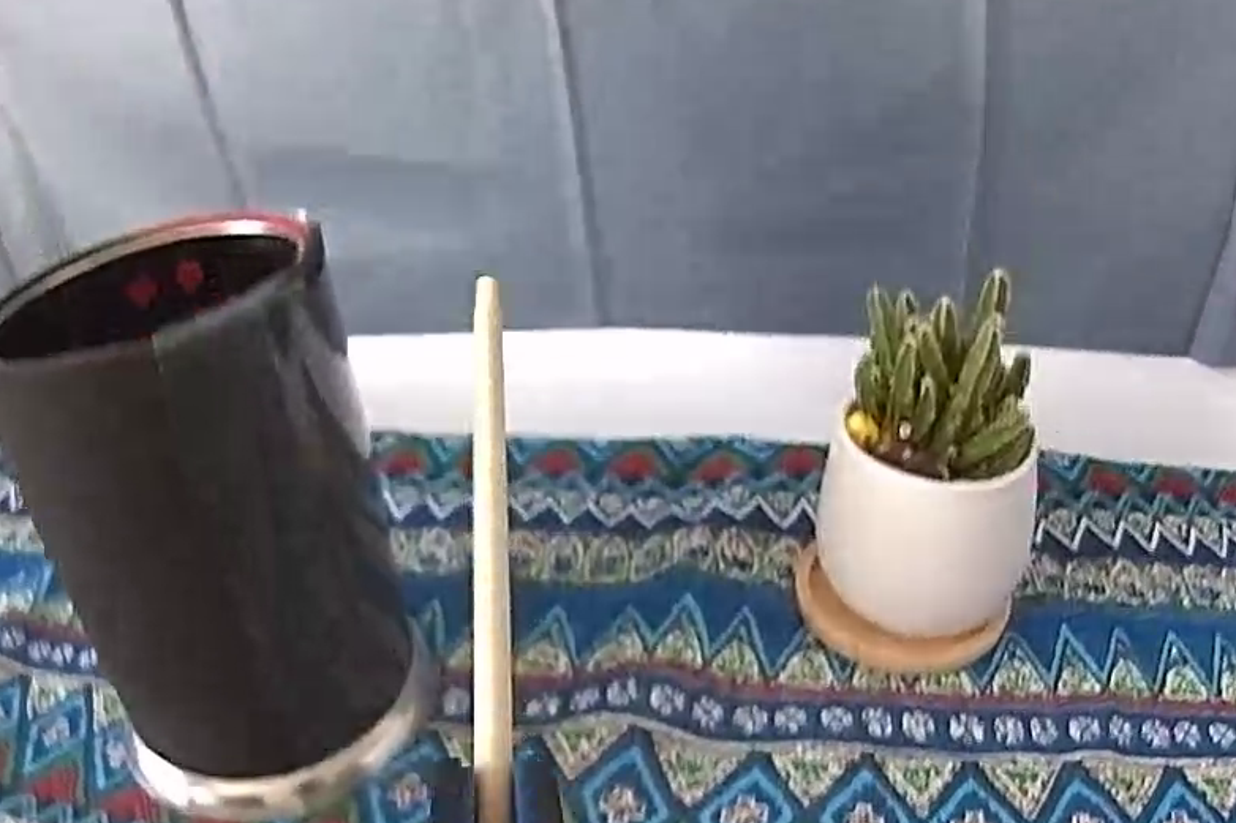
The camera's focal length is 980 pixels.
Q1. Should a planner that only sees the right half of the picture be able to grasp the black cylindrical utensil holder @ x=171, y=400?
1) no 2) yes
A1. 1

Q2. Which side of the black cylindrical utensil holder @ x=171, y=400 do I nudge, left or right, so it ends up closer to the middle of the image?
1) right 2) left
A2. 2

